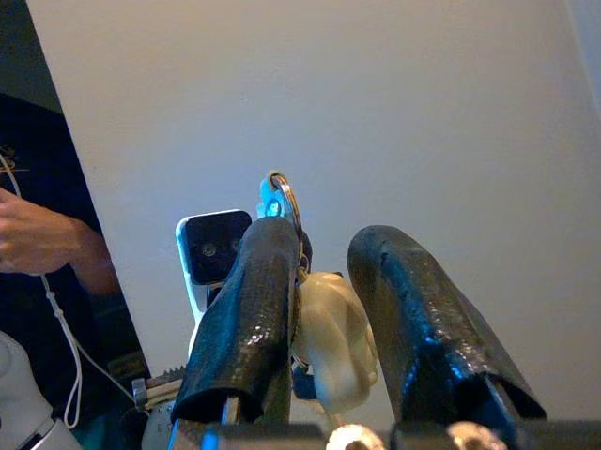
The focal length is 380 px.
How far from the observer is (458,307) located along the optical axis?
6.3cm

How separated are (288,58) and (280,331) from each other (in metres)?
0.541

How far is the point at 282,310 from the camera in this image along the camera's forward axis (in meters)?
0.064

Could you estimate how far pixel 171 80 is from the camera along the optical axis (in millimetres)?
508

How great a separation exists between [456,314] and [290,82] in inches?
20.66

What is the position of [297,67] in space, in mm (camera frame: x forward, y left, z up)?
(543, 5, 221)

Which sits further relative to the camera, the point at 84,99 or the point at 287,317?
the point at 84,99

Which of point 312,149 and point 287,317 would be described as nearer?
point 287,317

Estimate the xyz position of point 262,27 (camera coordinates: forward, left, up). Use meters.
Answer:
(0.535, 0.054, 0.274)

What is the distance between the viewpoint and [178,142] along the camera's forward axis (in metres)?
0.504

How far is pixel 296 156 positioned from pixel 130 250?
9.99 inches

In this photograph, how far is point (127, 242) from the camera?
19.26 inches

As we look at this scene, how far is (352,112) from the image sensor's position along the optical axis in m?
0.557

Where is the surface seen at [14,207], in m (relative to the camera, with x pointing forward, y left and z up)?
(0.443, 0.335, 0.016)

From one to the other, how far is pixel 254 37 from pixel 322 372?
53.7cm

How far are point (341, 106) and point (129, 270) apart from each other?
1.211 ft

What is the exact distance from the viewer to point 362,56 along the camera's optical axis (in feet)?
1.846

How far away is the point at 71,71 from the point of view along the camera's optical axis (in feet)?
1.596

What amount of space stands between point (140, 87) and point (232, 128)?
0.130 metres

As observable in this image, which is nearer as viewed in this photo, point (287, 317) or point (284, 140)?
point (287, 317)

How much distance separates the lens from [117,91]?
19.46 inches
